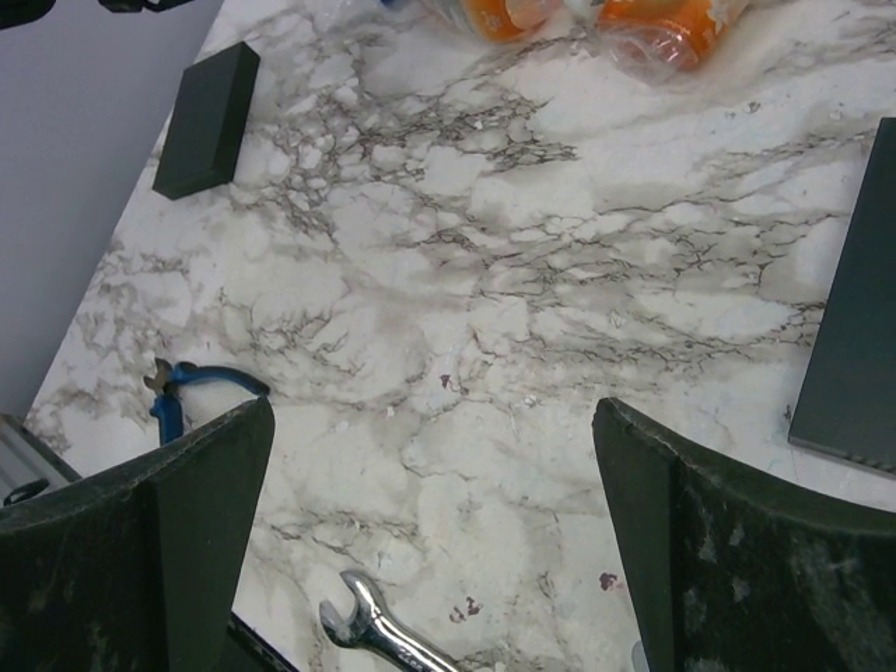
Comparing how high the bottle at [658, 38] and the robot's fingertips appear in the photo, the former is higher.
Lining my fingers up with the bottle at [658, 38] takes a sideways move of 12.9 cm to the right.
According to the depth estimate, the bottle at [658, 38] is 32.1 cm from the camera.
